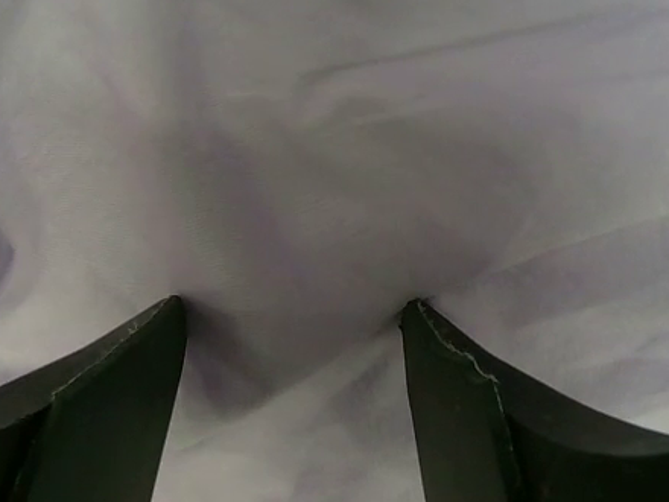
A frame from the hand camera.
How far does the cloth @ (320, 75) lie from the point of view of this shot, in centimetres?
12cm
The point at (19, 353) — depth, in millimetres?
158mm
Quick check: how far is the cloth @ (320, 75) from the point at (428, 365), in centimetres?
6cm
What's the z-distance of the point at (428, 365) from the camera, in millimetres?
120mm
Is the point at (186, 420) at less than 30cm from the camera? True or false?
true
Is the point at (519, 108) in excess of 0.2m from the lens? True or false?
false
